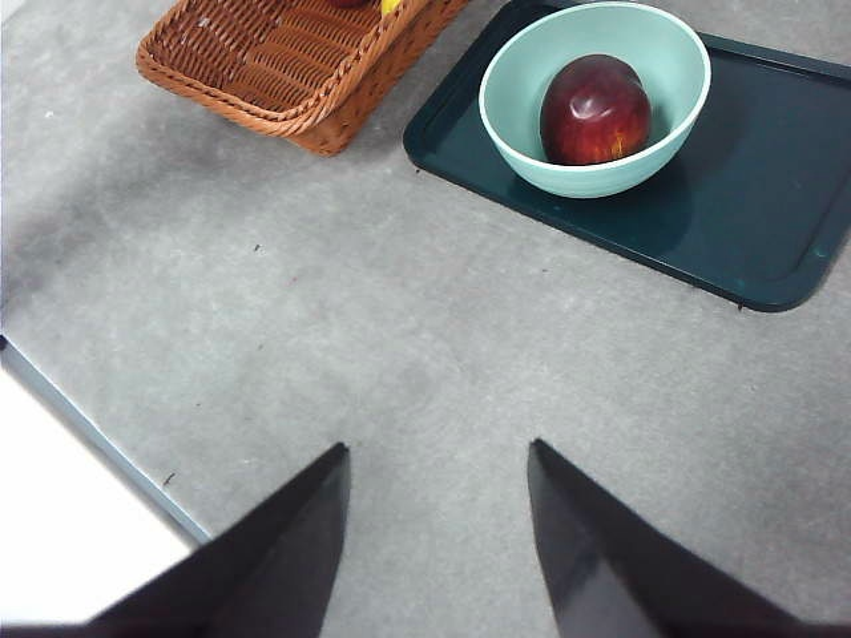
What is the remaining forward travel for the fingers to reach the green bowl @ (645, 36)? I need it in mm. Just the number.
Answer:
268
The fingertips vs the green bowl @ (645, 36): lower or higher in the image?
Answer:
Lower.
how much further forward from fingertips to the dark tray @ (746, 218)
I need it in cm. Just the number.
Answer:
21.7
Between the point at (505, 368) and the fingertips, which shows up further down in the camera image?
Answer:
The fingertips.
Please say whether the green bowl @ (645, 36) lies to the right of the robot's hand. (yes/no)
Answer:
Yes.
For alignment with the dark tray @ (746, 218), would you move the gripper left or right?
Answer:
right
